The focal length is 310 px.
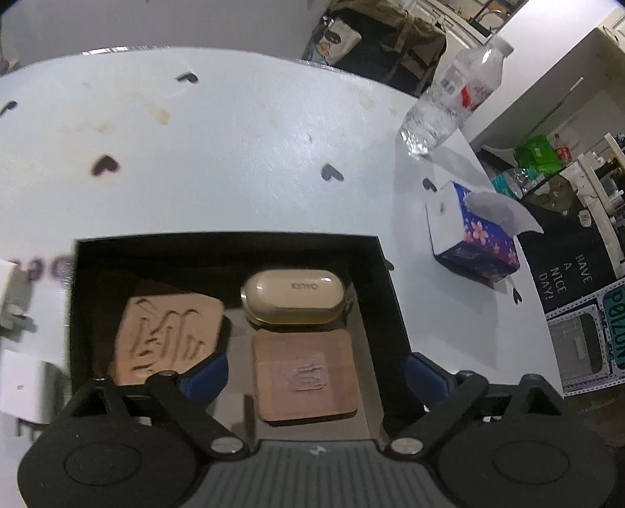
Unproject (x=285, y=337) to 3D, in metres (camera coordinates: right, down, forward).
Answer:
(-0.018, 0.057, 0.202)

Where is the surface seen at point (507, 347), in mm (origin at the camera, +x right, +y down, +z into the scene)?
(250, 113, 319)

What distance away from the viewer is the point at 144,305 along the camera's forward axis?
171mm

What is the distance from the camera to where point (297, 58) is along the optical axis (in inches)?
37.36

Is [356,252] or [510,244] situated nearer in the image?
[356,252]

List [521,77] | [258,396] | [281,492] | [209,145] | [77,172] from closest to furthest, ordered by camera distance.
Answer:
[281,492], [258,396], [77,172], [209,145], [521,77]

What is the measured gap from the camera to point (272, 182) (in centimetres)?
28.4

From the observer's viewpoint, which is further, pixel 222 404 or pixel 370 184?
pixel 370 184

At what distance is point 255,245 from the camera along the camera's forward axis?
18.6cm

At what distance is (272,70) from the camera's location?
0.382 metres

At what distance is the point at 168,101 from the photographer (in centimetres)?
28.4

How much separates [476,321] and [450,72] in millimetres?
320

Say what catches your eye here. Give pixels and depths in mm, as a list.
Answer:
- square wooden coaster [305, 376]: 194 mm
- white table [244, 151]: 289 mm
- cream earbud case [293, 292]: 195 mm
- shallow black box [373, 287]: 209 mm

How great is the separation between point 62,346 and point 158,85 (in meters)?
0.299

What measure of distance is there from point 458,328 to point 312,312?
18.9 centimetres

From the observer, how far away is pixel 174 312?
17.7 centimetres

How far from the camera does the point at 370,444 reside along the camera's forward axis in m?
0.057

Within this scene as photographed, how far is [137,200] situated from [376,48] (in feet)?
3.221
